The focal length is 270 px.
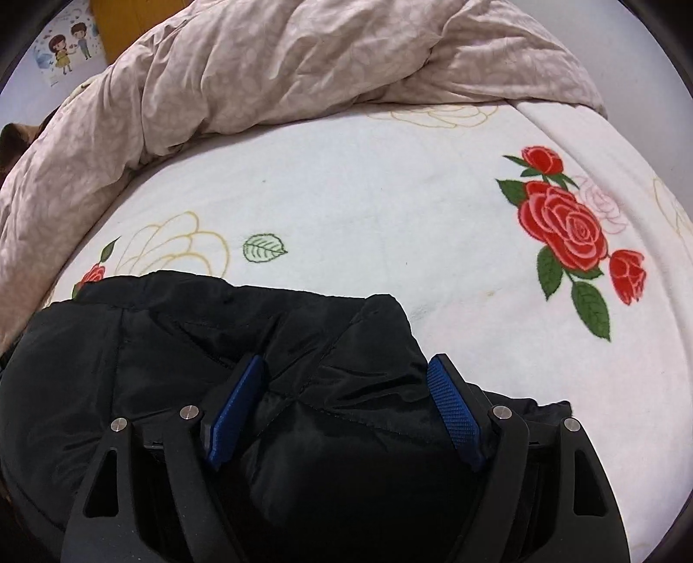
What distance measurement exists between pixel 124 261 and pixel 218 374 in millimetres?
216

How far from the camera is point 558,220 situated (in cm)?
15.2

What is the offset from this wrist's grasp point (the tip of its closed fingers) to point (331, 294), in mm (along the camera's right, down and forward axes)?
(-9, -34, 34)

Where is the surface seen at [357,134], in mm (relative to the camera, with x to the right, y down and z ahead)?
(15, -171, 257)

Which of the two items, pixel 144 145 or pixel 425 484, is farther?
pixel 144 145

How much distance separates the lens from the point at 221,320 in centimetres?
13.2

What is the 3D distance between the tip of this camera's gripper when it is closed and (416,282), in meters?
0.065

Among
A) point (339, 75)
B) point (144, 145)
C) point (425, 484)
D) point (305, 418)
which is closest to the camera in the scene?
point (425, 484)

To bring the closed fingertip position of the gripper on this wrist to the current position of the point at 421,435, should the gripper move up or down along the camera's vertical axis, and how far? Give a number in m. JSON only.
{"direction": "down", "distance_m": 0.022}

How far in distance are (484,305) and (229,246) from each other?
0.187m

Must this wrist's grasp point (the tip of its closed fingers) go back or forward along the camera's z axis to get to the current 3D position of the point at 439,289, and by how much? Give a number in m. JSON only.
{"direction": "forward", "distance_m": 0.022}

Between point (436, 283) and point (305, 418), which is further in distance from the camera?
point (436, 283)

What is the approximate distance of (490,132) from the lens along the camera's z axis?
0.728ft

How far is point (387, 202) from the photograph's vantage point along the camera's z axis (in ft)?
0.635

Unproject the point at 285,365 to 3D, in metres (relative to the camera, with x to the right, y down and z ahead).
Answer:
(-0.028, 0.036, 0.121)

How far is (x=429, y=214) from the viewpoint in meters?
0.180

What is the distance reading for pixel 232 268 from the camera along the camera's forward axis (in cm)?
18.7

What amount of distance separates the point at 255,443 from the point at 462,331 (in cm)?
11.8

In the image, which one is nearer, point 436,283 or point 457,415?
point 457,415

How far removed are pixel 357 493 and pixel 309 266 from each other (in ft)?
0.448

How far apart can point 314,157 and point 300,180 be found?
1.54 inches

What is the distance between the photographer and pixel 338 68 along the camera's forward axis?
23.3 centimetres

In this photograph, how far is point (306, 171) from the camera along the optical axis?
0.231 meters

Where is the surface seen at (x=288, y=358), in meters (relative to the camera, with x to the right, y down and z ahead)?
(-0.026, 0.032, 0.122)

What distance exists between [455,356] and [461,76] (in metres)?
0.335

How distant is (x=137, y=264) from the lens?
210 mm

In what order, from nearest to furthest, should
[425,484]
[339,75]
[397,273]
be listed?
[425,484], [397,273], [339,75]
